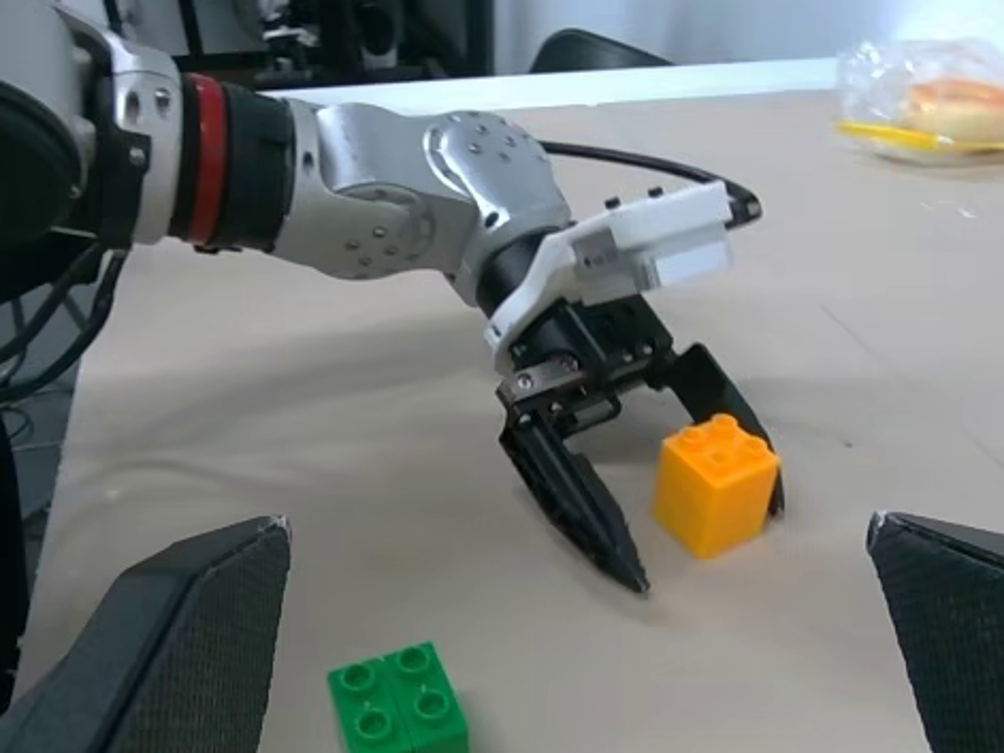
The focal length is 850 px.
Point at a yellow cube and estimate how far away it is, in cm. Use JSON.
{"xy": [717, 472], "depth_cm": 29.2}
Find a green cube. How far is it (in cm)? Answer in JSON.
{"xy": [406, 732], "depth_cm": 21.1}
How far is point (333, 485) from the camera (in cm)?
33.9
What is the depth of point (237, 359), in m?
0.410
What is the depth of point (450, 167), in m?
0.323
